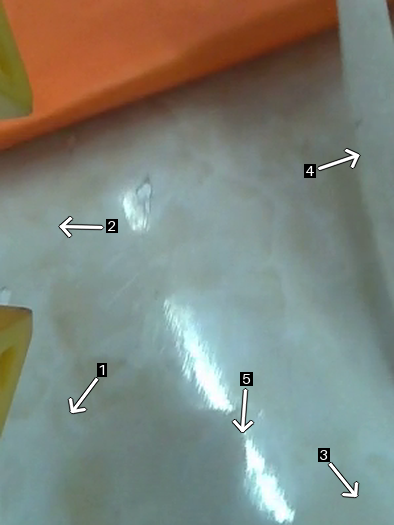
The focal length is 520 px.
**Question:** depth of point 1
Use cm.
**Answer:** 18.7 cm

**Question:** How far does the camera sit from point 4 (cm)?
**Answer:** 21.5 cm

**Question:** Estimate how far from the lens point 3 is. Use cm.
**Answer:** 16.0 cm

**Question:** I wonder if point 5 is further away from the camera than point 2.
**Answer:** No

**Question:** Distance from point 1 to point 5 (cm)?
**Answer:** 5.9 cm

